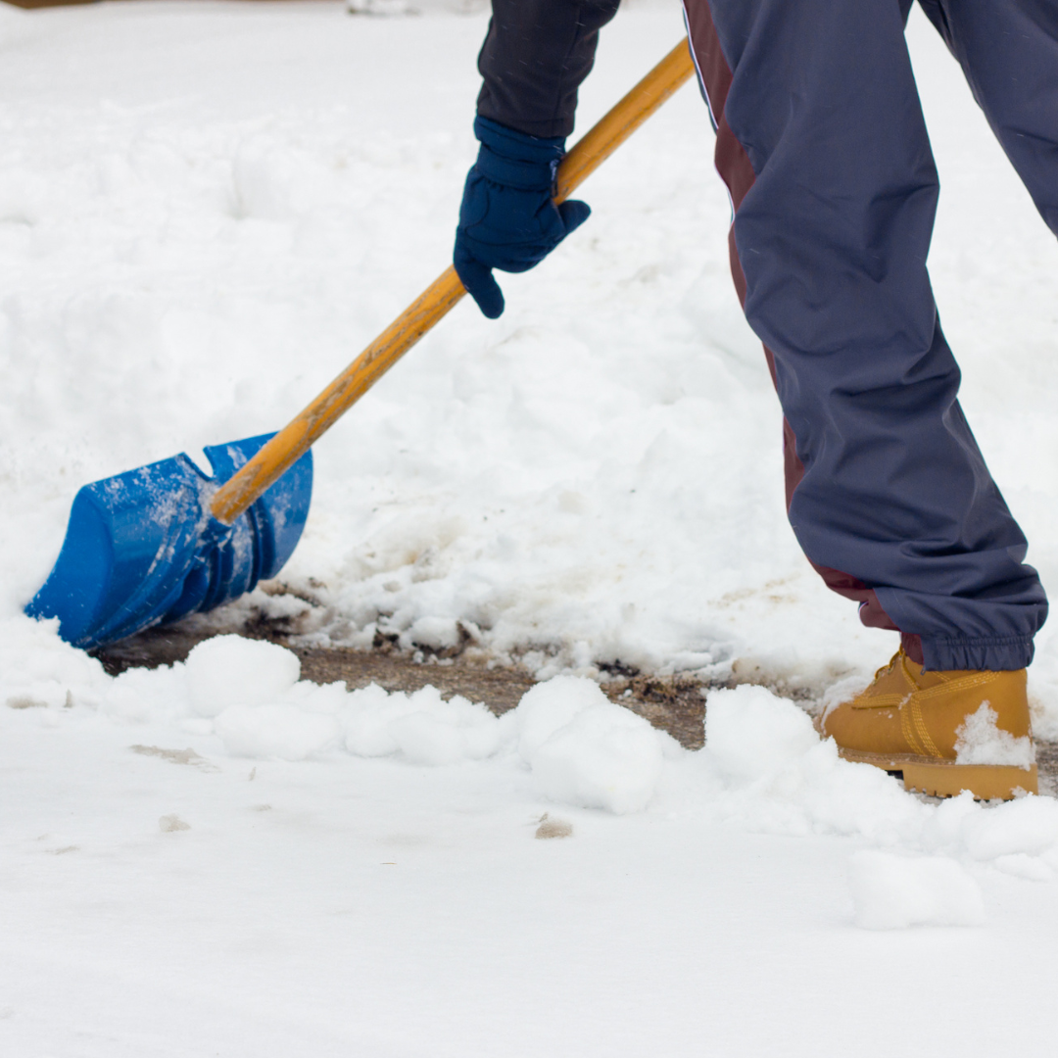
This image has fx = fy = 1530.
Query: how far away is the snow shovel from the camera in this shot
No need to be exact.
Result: 2.2m.
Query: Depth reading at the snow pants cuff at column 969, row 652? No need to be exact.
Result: 1.6m or so.
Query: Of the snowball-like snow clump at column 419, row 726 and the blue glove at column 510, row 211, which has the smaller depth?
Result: The nearer one is the snowball-like snow clump.
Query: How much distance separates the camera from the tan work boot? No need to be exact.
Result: Looks like 1.6m.
